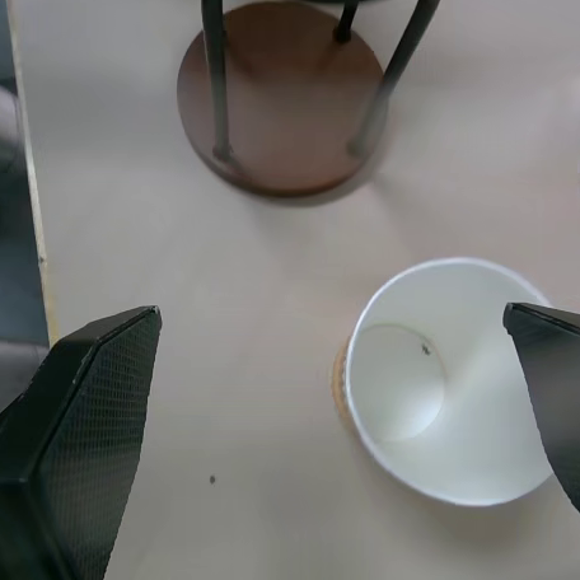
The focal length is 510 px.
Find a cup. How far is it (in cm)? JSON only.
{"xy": [429, 388], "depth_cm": 22.9}
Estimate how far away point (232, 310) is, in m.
0.23
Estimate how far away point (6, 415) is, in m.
0.06
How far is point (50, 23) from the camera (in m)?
0.25
